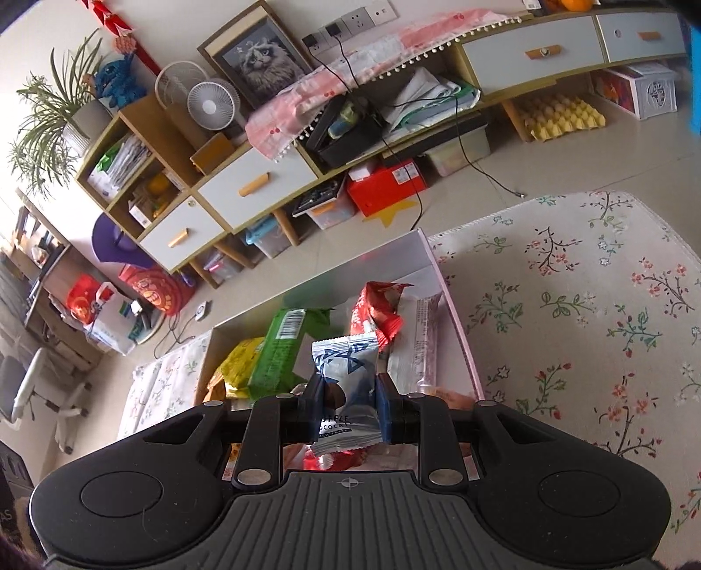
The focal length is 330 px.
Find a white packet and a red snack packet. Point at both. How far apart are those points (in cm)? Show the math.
White packet: pixel (412, 353), depth: about 22.2 cm
Red snack packet: pixel (373, 311), depth: about 22.7 cm
Gap across the image: about 3.9 cm
Depth gap = 22.7 - 22.2 = 0.5 cm
Straight-line distance = sqrt(gap across the image^2 + depth gap^2) = sqrt(3.9^2 + 0.5^2) = 3.9 cm
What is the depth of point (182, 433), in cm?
7.4
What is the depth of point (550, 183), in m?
0.711
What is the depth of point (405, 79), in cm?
80.6
